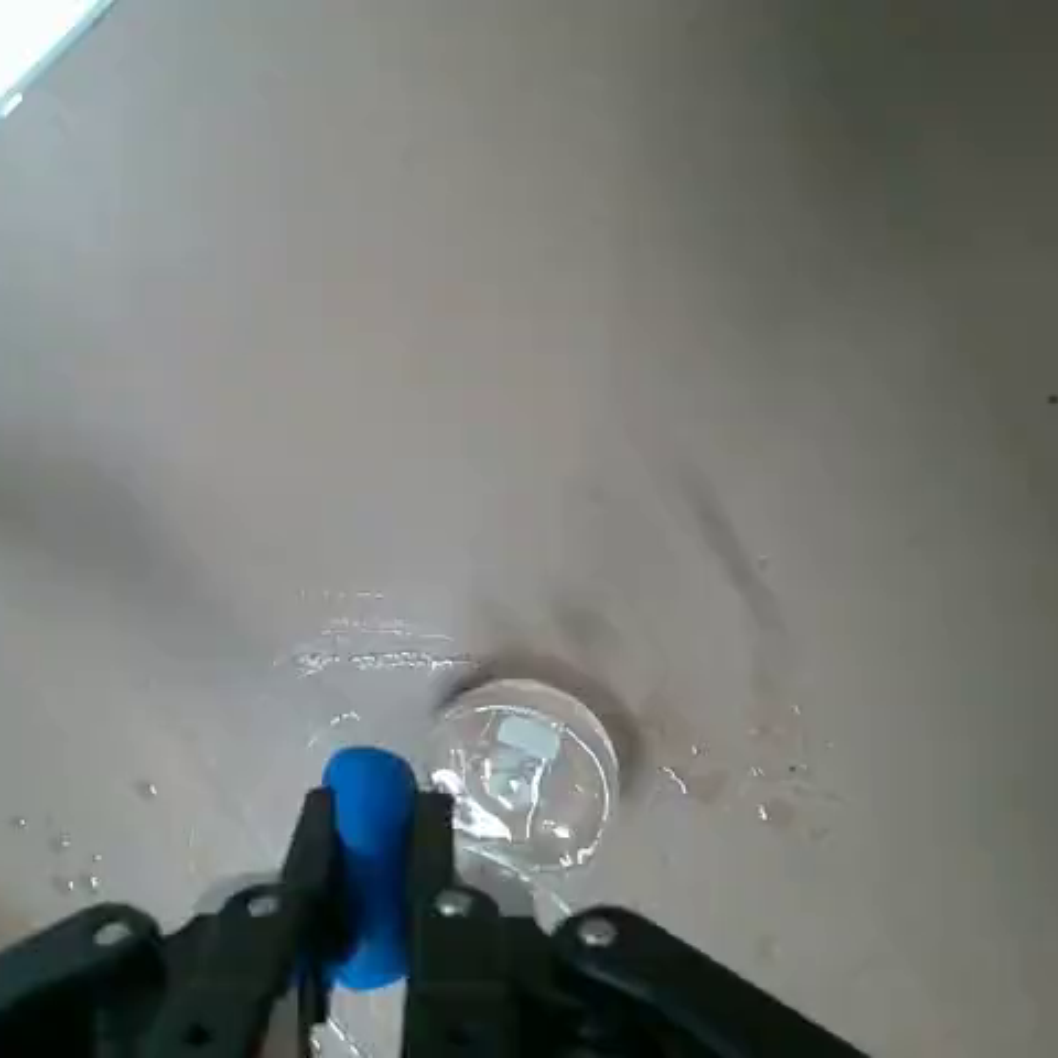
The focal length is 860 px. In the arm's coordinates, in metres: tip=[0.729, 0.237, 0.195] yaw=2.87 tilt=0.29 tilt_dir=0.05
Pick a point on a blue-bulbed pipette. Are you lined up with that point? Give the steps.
Blue-bulbed pipette: at (366, 849)
Spot straight below the gripper: (541, 576)
Gap right in the image ~ 0.004 m
Gap up in the image ~ 0.009 m (measured in the arm's xy plane; from this camera angle, the point appears below the landing spot)
Image right, in the arm's axes = (cos(yaw), sin(yaw)) = (cos(2.87), sin(2.87)) = (-0.963, 0.268)
Image up, in the arm's axes = (-sin(yaw), cos(yaw)) = (-0.268, -0.963)
Move = gap right * image right + gap up * image up = 0.004 * (-0.963, 0.268) + 0.009 * (-0.268, -0.963) = (-0.006, -0.008) m
Target = tip + move = (0.729, 0.237) + (-0.006, -0.008) = (0.723, 0.229) m
Length of the move = sqrt((-0.006)**2 + (-0.008)**2) = 0.010 m
Lined up (within 0.02 m)? 0.010 < 0.02, so yes
